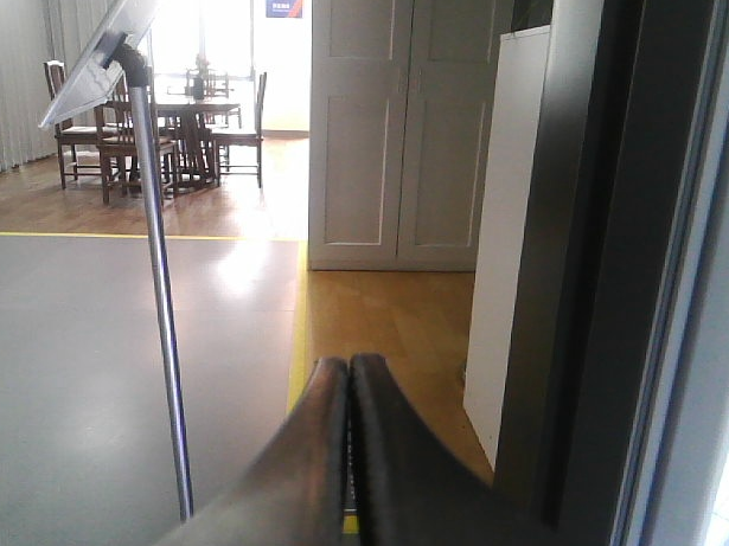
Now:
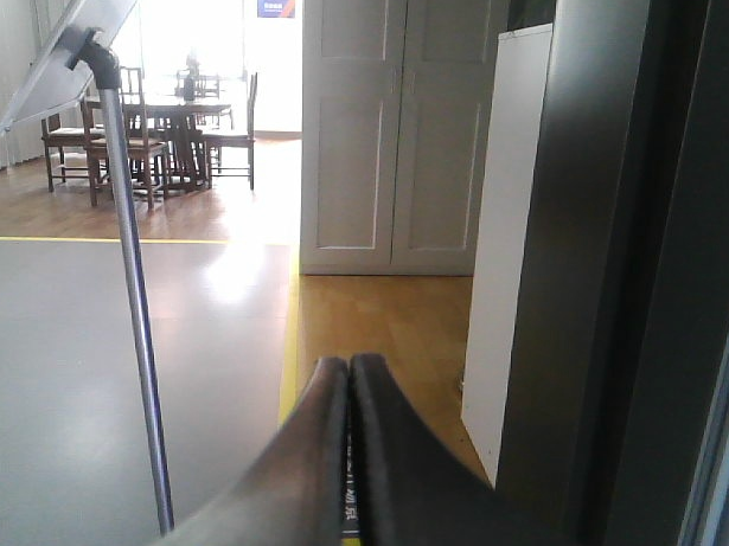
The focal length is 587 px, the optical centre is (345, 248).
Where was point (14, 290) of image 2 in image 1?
[30, 284]
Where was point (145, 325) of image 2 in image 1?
[167, 306]
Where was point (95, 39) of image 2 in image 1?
[126, 41]
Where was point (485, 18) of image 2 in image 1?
[489, 19]
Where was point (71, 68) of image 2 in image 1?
[105, 67]
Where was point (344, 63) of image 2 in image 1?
[351, 63]
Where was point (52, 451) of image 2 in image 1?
[71, 435]
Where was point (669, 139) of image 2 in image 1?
[620, 129]
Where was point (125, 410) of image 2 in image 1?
[139, 397]
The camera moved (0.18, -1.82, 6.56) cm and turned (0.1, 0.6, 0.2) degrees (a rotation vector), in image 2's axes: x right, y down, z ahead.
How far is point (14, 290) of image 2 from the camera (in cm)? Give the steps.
In image 1: (30, 284)
Lens distortion: small
Without the rotation = (30, 284) rotated by (-0.1, -0.6, -0.2) degrees = (22, 286)
Disparity in x = 22 - 14 = 8 px, too small to triangulate
Depth by eye ≈ 284.8 cm
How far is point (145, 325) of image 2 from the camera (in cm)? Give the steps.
In image 1: (167, 306)
Lens distortion: small
Without the rotation = (167, 306) rotated by (-0.1, -0.6, -0.2) degrees = (160, 308)
Disparity in y = 308 - 325 = -17 px
Pixels from centre = 308 - 248 = 60 px
Depth = (focal length * move down - pixels from centre * move ahead) / disparity = (587 * (-1.82) - 60 * 6.56) / (-17) = (-1068.34 - 393.6) / (-17) = -1461.94 / (-17) = 86.0 cm
